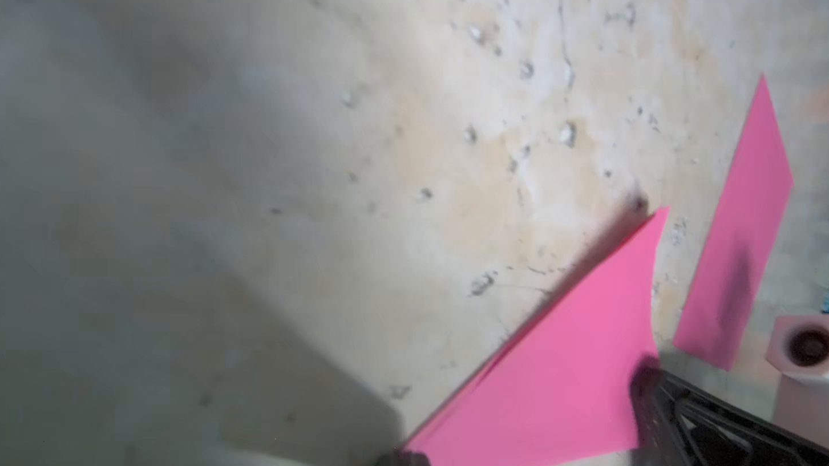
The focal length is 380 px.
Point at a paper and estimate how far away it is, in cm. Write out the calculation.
Position in the image: (754, 198)
Edge pixels: (701, 358), (778, 128)
Span in the image = √((778 − 701)² + (358 − 128)²) = 243 px
Actual span ≈ 12.7 cm
Depth = focal length × actual span ÷ span in the image = 380 × 12.7 ÷ 243 = 19.9 cm
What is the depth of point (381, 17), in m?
0.072
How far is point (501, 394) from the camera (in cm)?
11.6
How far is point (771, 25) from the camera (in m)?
0.179
